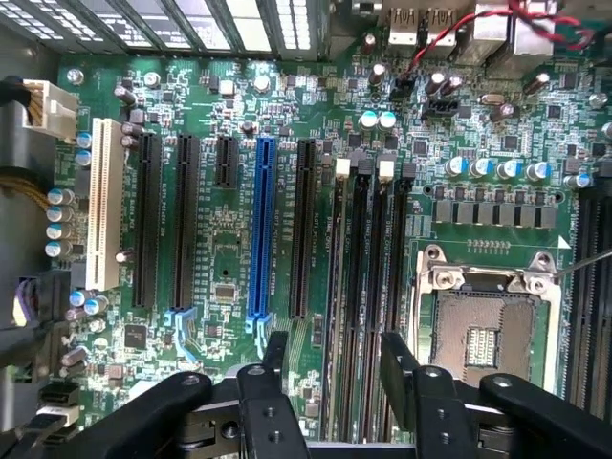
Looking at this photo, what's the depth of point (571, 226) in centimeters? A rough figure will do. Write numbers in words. nineteen centimetres
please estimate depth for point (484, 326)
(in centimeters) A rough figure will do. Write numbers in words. nineteen centimetres
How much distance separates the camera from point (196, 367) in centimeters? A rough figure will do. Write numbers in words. twenty centimetres
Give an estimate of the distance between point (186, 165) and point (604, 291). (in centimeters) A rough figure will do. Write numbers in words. twenty-two centimetres
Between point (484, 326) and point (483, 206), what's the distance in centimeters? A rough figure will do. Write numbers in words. six centimetres
